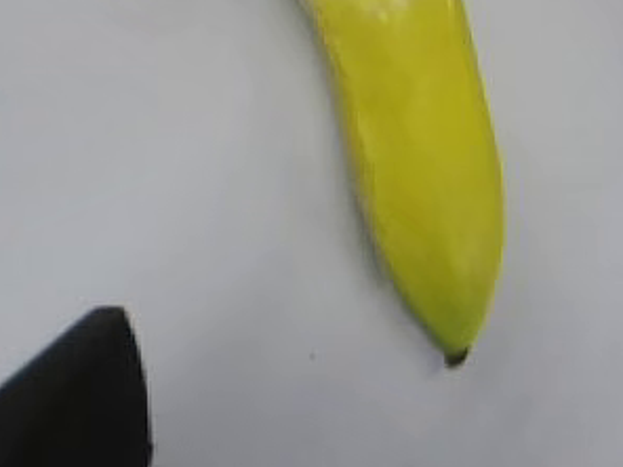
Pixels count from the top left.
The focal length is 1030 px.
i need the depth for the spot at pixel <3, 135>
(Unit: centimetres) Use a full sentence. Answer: Measured from the camera, the spot at pixel <3, 135> is 22.9 centimeters away.
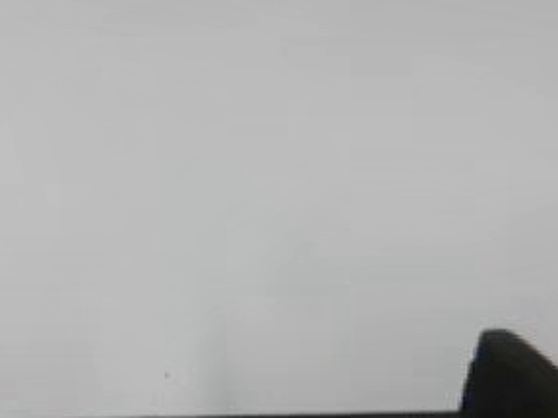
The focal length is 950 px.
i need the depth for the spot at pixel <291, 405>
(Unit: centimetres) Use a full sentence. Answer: Measured from the camera, the spot at pixel <291, 405> is 28.3 centimeters away.
